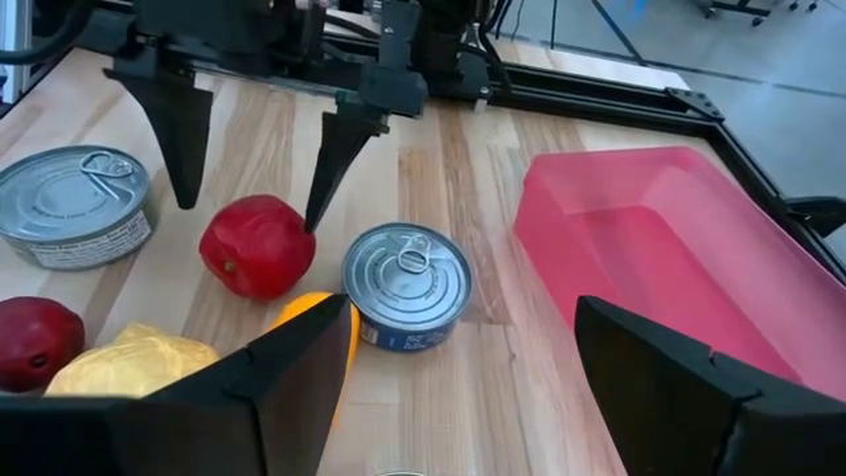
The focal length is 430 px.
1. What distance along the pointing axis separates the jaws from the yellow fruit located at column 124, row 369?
2.1 in
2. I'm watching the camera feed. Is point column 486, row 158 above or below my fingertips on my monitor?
above
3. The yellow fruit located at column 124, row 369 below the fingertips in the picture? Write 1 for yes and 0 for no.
1
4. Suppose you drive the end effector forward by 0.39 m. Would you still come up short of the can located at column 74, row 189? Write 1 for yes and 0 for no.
0
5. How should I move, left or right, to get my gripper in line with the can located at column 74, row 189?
left
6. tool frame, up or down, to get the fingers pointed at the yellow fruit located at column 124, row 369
down
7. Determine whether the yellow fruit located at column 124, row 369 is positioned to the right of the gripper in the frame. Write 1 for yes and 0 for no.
0
